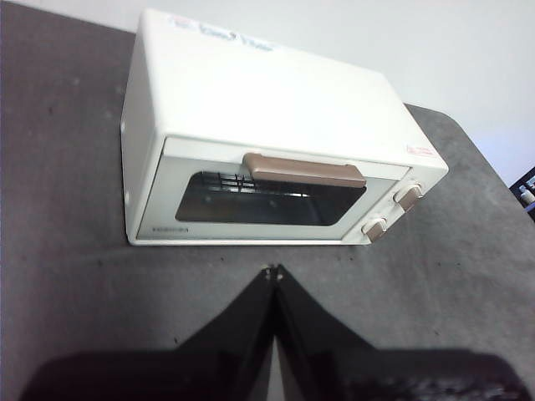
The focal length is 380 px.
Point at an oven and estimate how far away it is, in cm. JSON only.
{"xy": [267, 142], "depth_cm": 35.9}
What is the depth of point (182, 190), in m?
0.382
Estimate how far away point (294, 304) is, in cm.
9.9
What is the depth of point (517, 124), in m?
1.284
